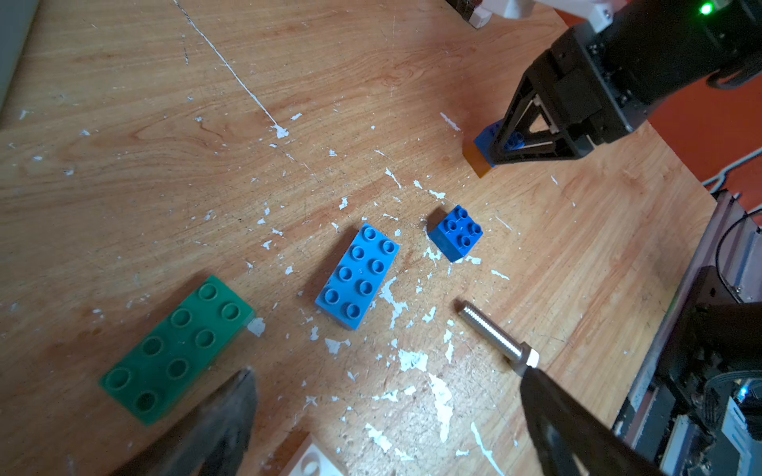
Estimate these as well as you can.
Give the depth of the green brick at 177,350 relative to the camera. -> It's roughly 14 cm from the lens.
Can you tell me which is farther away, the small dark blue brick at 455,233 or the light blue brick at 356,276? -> That's the small dark blue brick.
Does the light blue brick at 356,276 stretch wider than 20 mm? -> yep
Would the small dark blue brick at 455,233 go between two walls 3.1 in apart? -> yep
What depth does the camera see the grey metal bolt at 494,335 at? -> About 20 cm.
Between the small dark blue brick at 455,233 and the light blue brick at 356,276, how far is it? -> Close to 9 cm.
